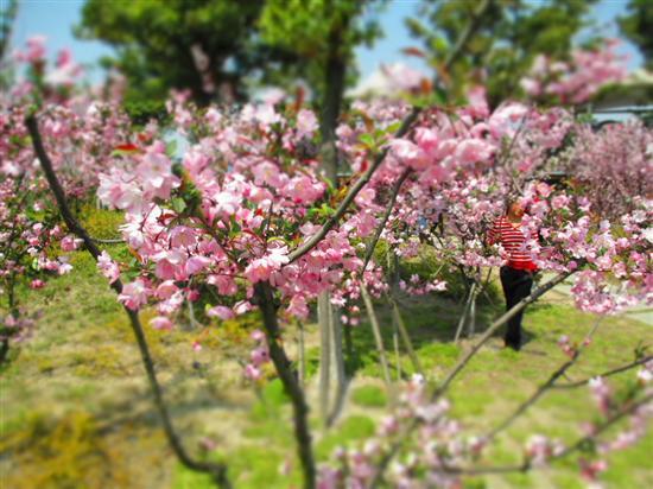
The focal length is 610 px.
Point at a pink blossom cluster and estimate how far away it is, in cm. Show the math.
Location: (575, 74)
Edges: (522, 88), (623, 61)
Span in pixels = sqrt((623 - 522)**2 + (88 - 61)**2) = 105 px
Actual span ~ 38.2 cm
Distance = focal length * actual span / span in pixels = 610 * 38.2 / 105 = 221.9 cm
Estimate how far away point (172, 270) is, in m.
3.040
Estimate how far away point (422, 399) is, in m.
2.251
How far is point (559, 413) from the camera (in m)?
2.156
